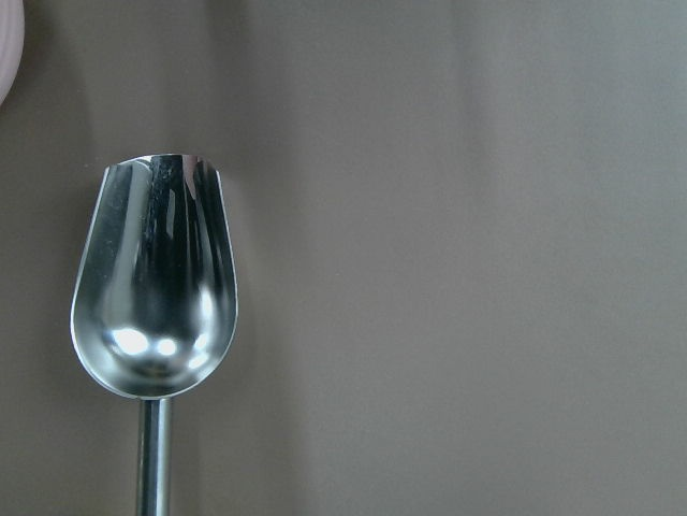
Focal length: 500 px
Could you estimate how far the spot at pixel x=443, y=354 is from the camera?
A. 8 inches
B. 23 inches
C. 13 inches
C
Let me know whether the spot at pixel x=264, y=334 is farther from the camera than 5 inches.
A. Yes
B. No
A
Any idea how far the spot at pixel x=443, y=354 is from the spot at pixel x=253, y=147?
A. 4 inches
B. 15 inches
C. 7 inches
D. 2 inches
C
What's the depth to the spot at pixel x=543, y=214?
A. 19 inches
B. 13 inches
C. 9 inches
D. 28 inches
B
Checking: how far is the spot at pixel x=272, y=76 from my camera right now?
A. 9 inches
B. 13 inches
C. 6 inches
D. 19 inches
B
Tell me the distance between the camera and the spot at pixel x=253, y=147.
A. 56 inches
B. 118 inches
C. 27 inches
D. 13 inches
D
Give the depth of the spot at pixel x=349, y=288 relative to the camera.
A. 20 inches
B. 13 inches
B
